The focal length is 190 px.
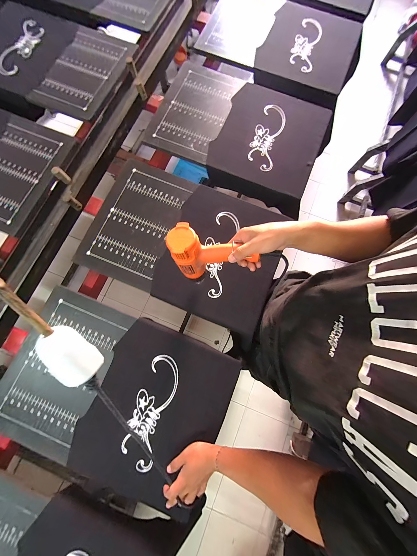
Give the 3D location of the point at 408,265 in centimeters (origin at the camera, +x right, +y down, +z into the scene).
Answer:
(22.3, -1.4, 21.4)

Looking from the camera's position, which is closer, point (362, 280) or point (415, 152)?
point (362, 280)

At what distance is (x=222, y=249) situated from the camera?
394mm

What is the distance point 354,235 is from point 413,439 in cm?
30.7

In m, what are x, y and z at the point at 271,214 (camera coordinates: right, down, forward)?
(0.209, -0.209, 0.639)

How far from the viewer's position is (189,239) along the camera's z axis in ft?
1.21

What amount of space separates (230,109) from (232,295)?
0.73 meters

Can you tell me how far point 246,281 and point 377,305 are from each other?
1.242 feet

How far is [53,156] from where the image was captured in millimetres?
684

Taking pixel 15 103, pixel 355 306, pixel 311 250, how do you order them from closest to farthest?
pixel 355 306 → pixel 311 250 → pixel 15 103

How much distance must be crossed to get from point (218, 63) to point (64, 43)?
637 millimetres

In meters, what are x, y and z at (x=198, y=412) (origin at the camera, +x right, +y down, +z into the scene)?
(-0.027, 0.370, 0.523)

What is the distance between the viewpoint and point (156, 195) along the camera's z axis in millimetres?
651

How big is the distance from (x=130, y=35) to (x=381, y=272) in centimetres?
129.5

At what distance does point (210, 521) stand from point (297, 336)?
1847 mm

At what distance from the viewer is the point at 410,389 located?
173 mm

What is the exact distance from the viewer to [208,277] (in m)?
0.59

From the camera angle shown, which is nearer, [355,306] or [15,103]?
[355,306]

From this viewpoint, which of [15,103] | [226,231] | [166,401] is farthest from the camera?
[15,103]

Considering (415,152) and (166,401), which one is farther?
(415,152)

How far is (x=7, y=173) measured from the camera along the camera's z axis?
0.66 meters

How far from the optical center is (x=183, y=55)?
1.64 metres

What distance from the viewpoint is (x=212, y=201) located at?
0.65 metres
